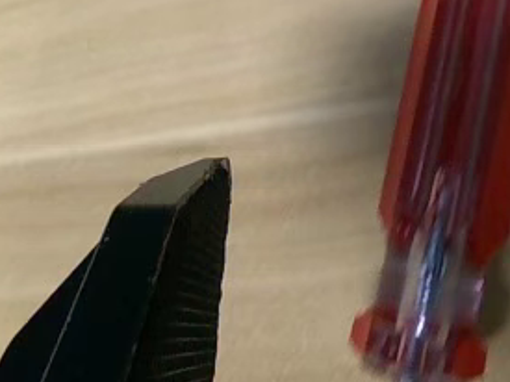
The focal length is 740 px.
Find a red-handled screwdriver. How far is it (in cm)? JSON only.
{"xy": [464, 136], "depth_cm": 12.6}
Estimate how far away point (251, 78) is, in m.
0.155
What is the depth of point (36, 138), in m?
0.169
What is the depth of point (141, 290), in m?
0.068
